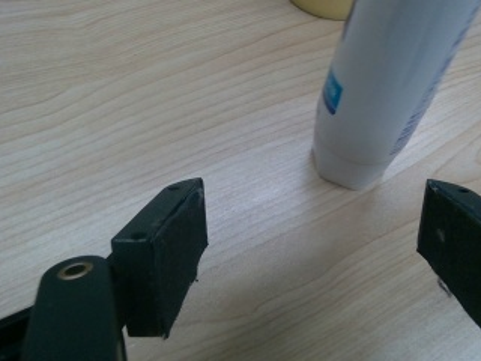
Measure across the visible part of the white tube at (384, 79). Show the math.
Real size ≈ 3.4 cm
Endpoints: (334, 54), (430, 103)
Size in pixels = sqrt((430 - 334)^2 + (103 - 54)^2) = 108 px
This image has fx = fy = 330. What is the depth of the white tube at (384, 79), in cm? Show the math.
Depth = focal length * real size / size in pixels = 330 * 3.4 / 108 = 10.4 cm
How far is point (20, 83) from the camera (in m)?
0.169
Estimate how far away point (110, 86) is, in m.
0.172
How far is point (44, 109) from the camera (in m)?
0.162
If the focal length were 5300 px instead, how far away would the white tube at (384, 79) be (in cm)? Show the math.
Depth = focal length * real size / size in pixels = 5300 * 3.4 / 108 = 166.9 cm
